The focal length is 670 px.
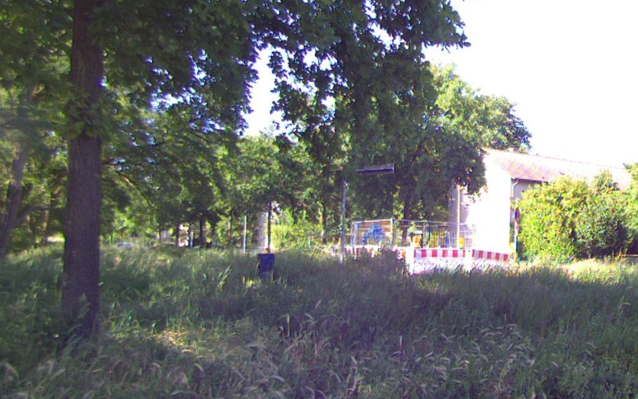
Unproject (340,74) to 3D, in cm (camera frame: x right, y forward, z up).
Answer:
(25, 698, 123)

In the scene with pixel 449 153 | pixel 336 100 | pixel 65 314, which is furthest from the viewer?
pixel 449 153

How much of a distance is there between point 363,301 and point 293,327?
1.00 meters

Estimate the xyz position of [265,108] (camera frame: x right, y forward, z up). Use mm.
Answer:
(-594, 8094, 1019)

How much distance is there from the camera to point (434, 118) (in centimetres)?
3208

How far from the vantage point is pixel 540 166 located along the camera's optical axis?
59.7 meters

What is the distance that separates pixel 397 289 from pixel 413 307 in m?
0.31

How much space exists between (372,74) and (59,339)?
11.6ft

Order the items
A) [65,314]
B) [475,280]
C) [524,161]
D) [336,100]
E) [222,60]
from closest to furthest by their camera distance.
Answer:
[65,314], [222,60], [336,100], [475,280], [524,161]

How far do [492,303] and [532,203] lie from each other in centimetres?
4050

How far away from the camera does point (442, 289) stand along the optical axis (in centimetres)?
858

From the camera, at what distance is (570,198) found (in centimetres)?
4553

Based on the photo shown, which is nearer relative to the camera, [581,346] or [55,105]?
[55,105]

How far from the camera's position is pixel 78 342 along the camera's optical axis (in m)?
5.59

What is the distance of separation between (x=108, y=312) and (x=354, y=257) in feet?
35.8

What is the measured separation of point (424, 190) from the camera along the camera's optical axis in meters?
31.4

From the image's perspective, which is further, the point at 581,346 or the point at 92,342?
the point at 581,346

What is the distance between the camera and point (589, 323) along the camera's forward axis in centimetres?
713

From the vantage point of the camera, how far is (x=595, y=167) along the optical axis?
5715cm

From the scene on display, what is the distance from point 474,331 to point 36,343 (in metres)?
4.18

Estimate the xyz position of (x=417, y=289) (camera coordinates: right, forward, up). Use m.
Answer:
(1.31, 8.74, -1.15)

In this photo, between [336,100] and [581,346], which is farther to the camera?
[336,100]

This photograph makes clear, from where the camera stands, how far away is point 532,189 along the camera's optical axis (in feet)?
156
